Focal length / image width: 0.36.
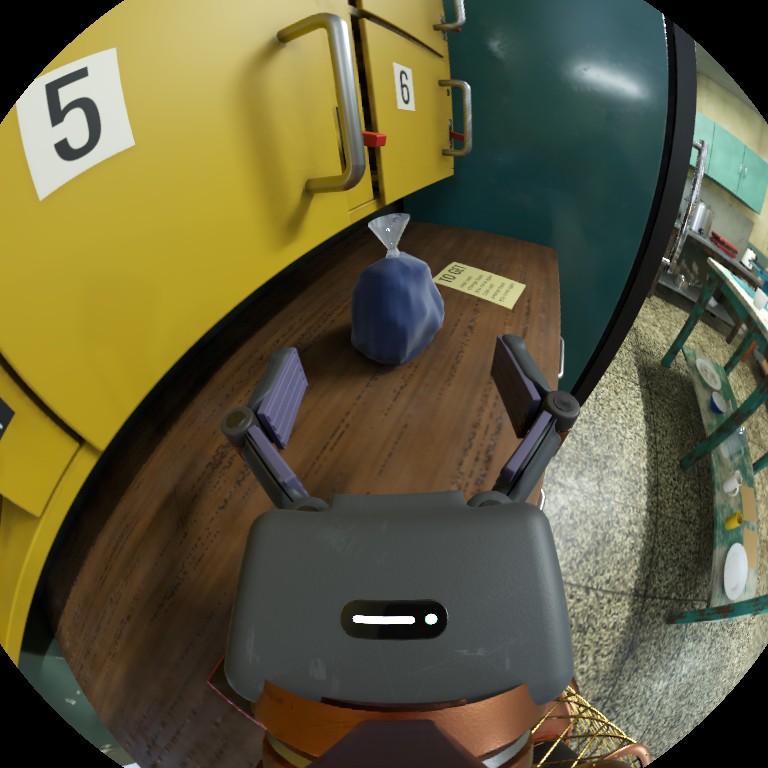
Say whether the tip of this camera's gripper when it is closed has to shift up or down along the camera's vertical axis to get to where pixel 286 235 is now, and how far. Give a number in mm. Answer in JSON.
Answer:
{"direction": "up", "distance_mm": 70}

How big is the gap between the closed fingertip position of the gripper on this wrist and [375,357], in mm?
103

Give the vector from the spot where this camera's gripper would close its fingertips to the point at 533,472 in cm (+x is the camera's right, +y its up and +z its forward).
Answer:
(4.1, -4.0, -5.9)

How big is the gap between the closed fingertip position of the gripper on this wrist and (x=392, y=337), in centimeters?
8.5

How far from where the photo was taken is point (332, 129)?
0.399ft

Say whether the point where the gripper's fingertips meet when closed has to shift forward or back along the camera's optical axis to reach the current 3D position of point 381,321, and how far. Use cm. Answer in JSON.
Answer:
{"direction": "forward", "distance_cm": 7.1}

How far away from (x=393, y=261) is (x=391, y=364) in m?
0.090

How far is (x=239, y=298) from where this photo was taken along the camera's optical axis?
4.82 inches

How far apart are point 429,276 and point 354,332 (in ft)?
0.263

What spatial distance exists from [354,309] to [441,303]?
83mm

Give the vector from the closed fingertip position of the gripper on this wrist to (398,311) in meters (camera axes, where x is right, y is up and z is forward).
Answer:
(0.005, 0.042, 0.069)

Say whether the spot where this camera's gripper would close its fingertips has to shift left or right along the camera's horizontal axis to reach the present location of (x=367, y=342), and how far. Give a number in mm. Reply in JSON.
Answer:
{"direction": "left", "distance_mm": 20}

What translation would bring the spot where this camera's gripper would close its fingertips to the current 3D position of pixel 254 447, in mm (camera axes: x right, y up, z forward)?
(-51, -34, -49)

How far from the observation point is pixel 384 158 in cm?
17.9

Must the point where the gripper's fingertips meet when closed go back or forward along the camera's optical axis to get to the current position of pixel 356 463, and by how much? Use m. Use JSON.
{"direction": "forward", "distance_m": 0.058}

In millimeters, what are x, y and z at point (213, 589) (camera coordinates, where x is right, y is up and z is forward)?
(-120, -145, 133)

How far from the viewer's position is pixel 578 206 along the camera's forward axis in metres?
0.385

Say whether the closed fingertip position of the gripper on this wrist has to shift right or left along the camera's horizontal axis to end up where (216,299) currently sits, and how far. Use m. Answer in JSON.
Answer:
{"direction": "left", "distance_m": 0.085}

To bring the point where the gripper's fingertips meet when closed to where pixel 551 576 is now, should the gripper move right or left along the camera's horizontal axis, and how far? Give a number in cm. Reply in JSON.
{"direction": "right", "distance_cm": 2.6}

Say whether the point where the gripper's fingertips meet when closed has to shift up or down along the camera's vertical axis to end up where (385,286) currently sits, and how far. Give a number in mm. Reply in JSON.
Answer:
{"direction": "up", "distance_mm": 59}
